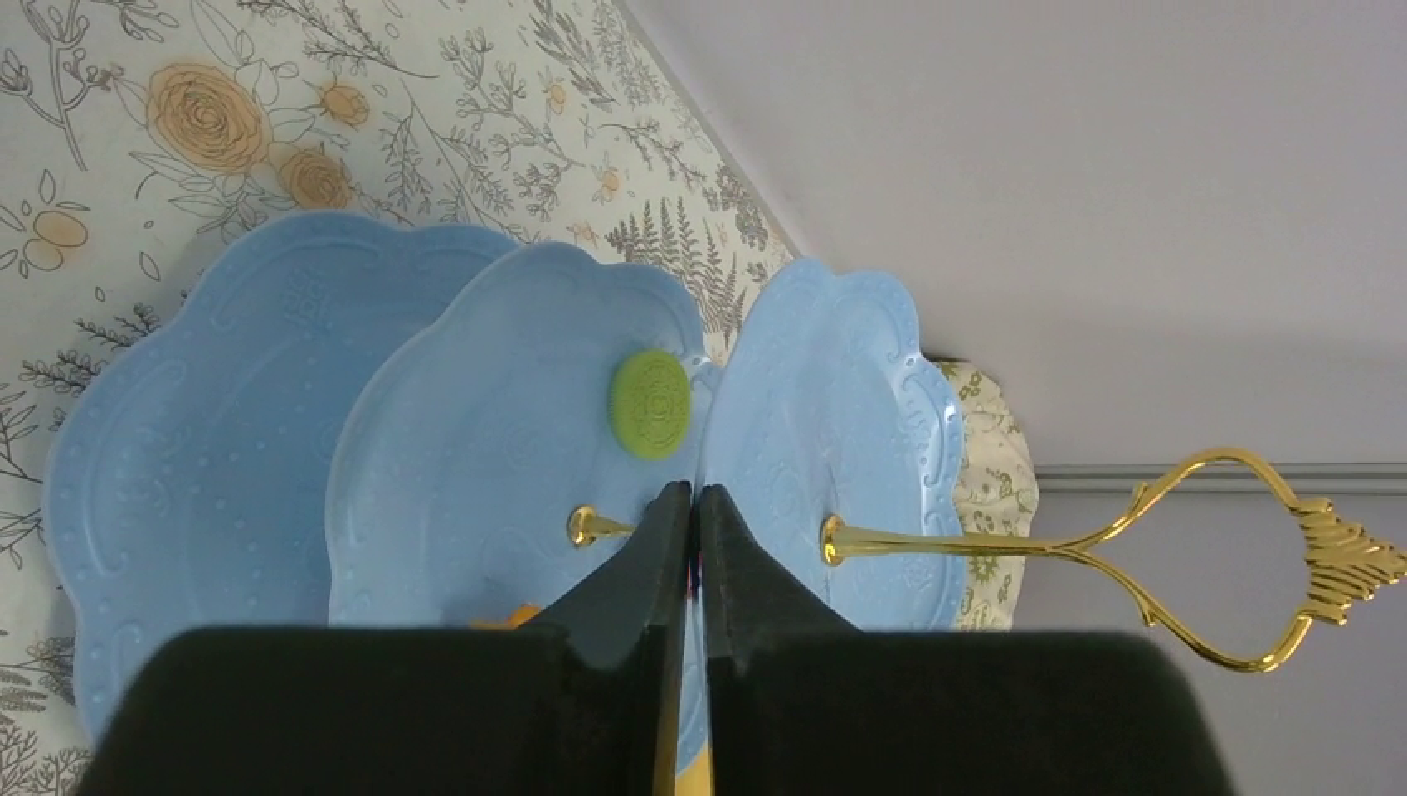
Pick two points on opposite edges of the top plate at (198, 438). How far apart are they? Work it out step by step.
Real size ≈ 19.3 cm
Edge pixels: (88, 730), (350, 216)
Apparent size = √((350 - 88)² + (730 - 216)²) = 577 px
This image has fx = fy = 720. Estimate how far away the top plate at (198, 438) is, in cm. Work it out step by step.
Distance = focal length · real size / apparent size = 720 · 19.3 / 577 = 24.1 cm
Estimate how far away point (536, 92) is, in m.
0.393
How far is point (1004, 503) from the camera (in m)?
0.798
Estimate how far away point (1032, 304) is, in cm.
65.9
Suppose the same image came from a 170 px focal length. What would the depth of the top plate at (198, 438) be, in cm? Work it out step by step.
Distance = focal length · real size / apparent size = 170 · 19.3 / 577 = 5.7 cm
